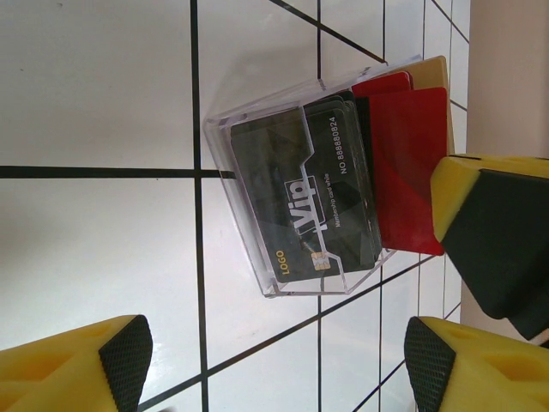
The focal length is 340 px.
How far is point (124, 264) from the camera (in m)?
0.137
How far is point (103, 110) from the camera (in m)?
0.128
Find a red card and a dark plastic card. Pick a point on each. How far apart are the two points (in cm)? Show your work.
Red card: pixel (408, 120), depth ≈ 16.6 cm
Dark plastic card: pixel (307, 248), depth ≈ 17.6 cm
Offset in the image plane ≈ 8.0 cm
Depth offset = 17.6 − 16.6 = 1.0 cm
Distance = √(offset in the image plane² + depth offset²) = √(8.0² + 1.0²) = 8.1 cm
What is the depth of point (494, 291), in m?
0.128
